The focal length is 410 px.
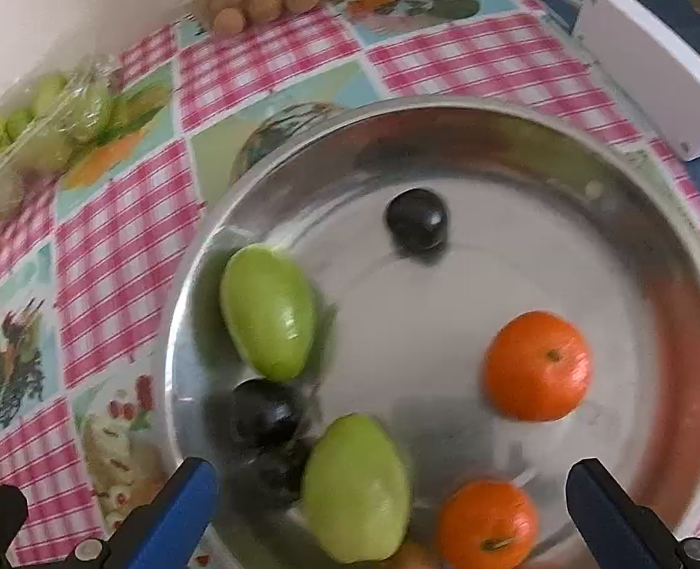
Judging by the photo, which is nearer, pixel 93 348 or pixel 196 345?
pixel 196 345

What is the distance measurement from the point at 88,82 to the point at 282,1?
0.499ft

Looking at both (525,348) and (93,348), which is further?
(93,348)

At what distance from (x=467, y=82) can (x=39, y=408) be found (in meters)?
0.327

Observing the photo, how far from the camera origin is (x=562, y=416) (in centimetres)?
12.4

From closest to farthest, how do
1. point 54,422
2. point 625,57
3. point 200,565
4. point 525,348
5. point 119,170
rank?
point 525,348
point 200,565
point 625,57
point 54,422
point 119,170

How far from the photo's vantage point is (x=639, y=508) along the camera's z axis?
64 millimetres

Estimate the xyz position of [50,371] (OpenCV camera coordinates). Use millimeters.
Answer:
(-195, 47, 210)

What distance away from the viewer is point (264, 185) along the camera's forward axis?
175 mm

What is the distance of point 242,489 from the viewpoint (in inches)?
5.91

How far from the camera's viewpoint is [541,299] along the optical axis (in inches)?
6.39

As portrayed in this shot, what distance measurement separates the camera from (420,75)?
216 mm

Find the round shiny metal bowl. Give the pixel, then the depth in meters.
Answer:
(687, 258), 0.123 meters

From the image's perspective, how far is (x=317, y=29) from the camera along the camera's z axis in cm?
24.9

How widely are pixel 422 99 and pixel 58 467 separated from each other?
0.284 metres

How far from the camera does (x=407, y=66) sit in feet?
0.722

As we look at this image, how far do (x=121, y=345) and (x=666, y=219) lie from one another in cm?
26.9

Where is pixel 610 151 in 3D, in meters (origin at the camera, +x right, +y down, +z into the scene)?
(0.107, -0.061, 0.143)
